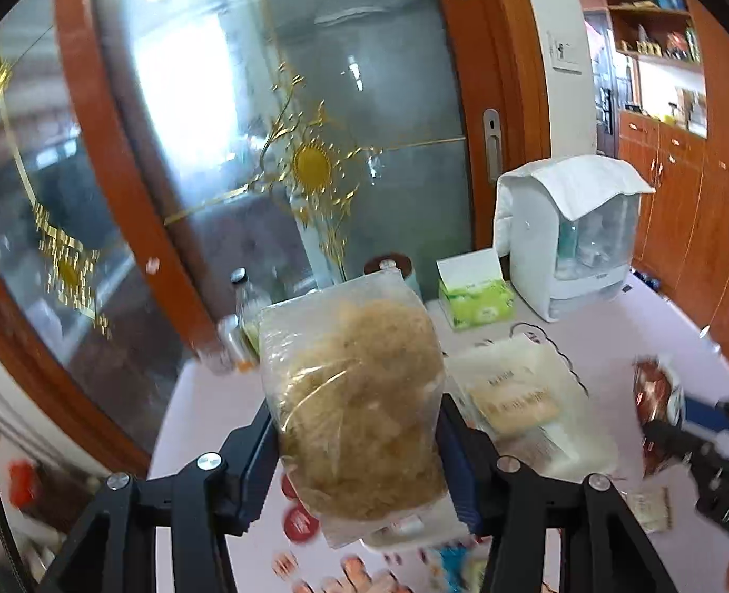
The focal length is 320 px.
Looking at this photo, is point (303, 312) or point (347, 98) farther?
point (347, 98)

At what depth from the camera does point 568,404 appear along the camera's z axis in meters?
0.370

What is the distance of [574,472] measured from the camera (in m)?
0.326

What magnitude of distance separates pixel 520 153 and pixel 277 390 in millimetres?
650

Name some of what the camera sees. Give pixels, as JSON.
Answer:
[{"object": "tabletop", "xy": [646, 330]}]

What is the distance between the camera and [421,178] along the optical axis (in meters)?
0.585

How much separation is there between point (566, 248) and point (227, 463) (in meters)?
0.606

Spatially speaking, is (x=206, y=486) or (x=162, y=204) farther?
(x=162, y=204)

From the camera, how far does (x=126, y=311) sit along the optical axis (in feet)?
2.092

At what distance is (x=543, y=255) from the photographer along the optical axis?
494 mm

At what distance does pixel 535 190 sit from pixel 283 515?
2.043ft

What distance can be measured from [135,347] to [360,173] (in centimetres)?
70.7

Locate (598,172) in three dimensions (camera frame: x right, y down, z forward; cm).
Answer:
(39.5, -21.8, 41.5)

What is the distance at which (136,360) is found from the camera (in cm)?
72.1

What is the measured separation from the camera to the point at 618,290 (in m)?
0.549

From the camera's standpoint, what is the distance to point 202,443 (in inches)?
19.32

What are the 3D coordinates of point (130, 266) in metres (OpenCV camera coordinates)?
(-0.520, -0.076, 0.585)

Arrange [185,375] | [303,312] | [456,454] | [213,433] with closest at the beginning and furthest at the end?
[456,454], [303,312], [213,433], [185,375]
